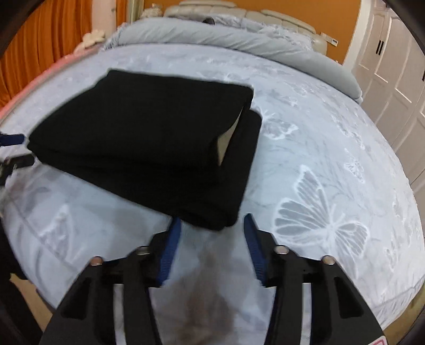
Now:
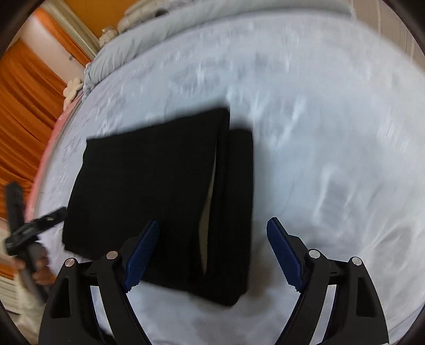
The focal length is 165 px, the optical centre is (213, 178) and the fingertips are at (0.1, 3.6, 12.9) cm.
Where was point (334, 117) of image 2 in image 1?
[316, 143]
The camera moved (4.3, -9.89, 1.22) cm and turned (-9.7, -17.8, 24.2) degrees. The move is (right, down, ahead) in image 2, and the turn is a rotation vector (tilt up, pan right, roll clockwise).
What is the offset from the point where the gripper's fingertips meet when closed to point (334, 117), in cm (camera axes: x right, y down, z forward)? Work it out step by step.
Match in image 1: (316, 143)
Lens distortion: too large to triangulate
Depth by eye ≈ 14.8 cm
Right of the camera ≈ 14.4 cm
Down from the camera ≈ -7.3 cm
From the fingertips = (right, down, depth) − fingertips = (14.4, -7.3, 14.8) − (0.1, 3.6, 12.9) = (14.3, -10.9, 1.9) cm
Between the fingers? no
